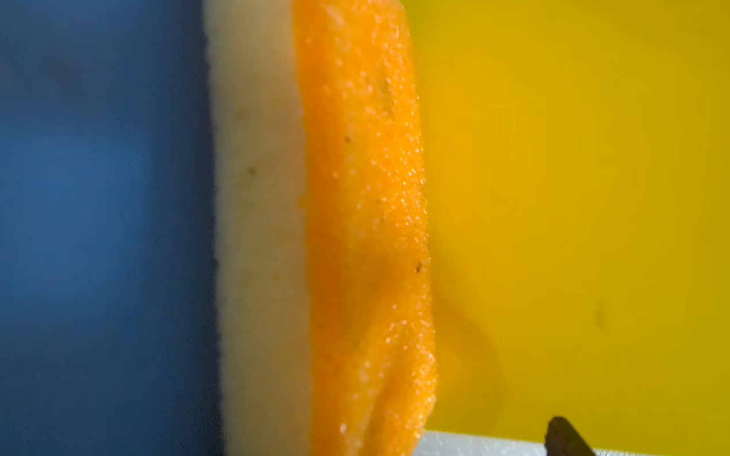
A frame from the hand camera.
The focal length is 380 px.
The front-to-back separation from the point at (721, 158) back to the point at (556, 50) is 0.8 inches.
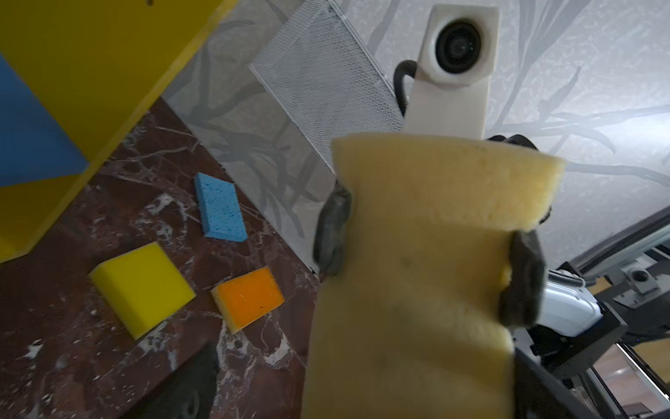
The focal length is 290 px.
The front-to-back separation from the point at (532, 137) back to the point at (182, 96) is 4.1 inches.
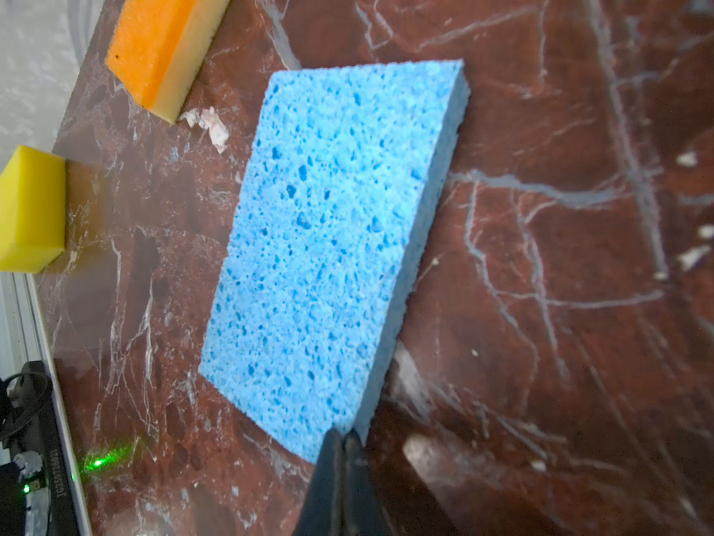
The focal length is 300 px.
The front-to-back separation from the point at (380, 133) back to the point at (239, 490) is 1.3 inches.
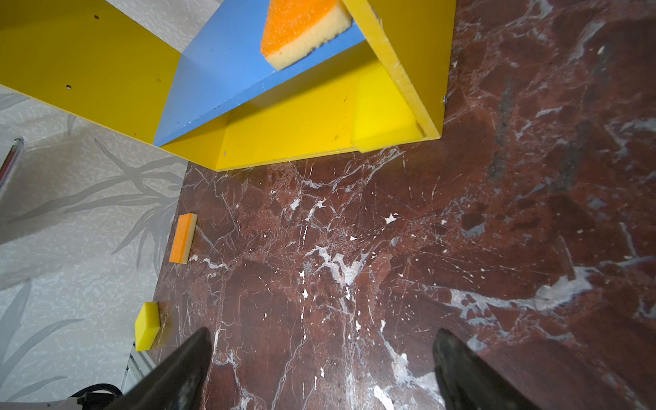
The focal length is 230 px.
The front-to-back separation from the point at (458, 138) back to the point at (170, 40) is 15.2 inches.
